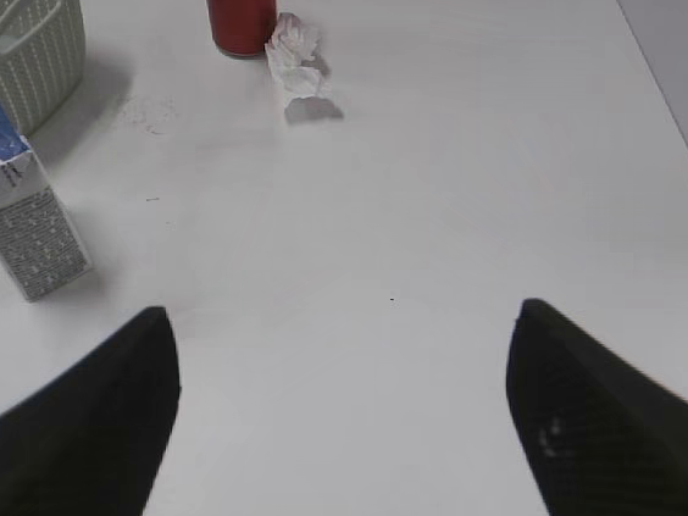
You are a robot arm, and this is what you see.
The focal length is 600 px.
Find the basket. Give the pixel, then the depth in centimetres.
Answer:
column 21, row 32, 37 cm
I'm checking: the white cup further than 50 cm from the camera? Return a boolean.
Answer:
I can't tell, because I don't see any white cup.
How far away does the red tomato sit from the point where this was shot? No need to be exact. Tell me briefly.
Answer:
This image doesn't seem to have a red tomato in it.
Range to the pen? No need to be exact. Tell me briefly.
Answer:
I can't see the pen here.
